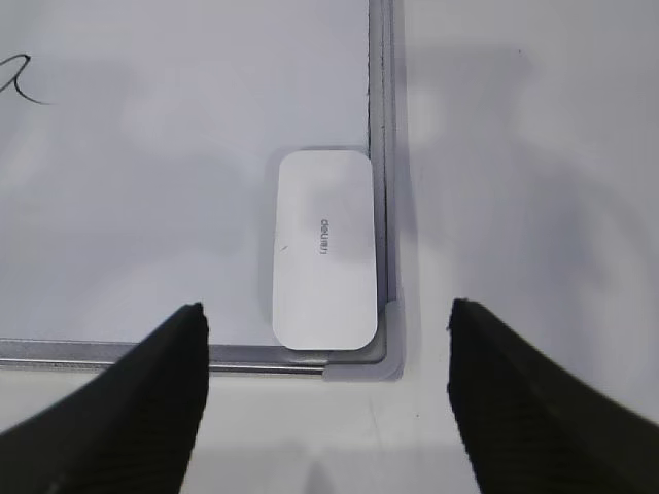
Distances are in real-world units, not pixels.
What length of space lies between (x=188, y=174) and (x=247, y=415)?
6.63 inches

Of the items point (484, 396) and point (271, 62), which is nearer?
point (484, 396)

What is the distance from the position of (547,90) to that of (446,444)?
10.46 inches

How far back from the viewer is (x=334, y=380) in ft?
0.992

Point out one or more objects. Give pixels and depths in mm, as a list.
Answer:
- white eraser [324, 247]: 317 mm

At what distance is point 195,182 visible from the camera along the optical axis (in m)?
0.357

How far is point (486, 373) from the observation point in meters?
0.097

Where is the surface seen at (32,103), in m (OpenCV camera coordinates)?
(-0.227, -0.095, 0.386)

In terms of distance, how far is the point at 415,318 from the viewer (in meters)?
0.320

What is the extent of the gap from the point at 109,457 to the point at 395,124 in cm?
33.2

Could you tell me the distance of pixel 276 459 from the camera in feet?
0.952

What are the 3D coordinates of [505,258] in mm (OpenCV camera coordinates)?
(114, 20, 334)

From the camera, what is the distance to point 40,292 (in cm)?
32.4

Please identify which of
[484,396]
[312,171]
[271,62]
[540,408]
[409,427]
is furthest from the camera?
[271,62]

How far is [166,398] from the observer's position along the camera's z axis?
91mm

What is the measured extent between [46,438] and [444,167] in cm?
32.4

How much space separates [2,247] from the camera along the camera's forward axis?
33.8 cm

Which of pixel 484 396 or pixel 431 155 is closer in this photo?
pixel 484 396
